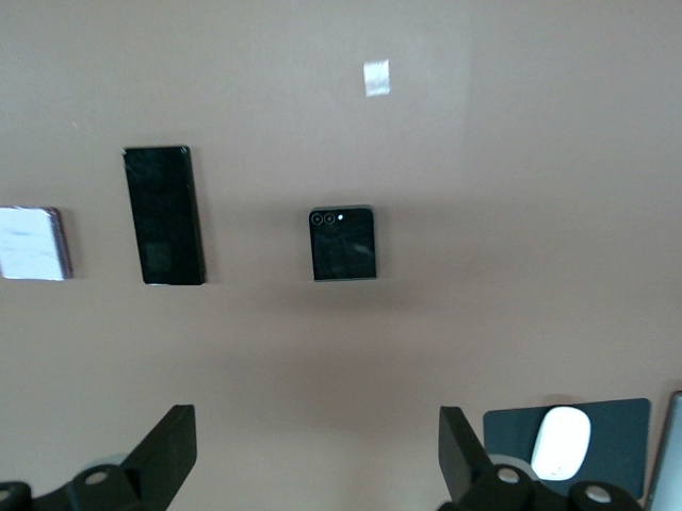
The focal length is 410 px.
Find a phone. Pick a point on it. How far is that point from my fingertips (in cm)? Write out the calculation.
Where the fingertips would meet: at (318, 416), depth ≈ 16.4 cm
Phone: at (160, 176), depth ≈ 45.2 cm
Forward = object depth - fingertip depth = 45.2 - 16.4 = 28.8 cm
Right of the fingertips ≈ -19.2 cm
Down from the fingertips ≈ -15.5 cm
Straight-line distance = sqrt(forward^2 + right^2 + down^2) = sqrt(28.8^2 + (-19.2)^2 + (-15.5)^2) = 37.9 cm
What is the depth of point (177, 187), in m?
0.46
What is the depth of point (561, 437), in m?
0.51
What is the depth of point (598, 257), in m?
0.46
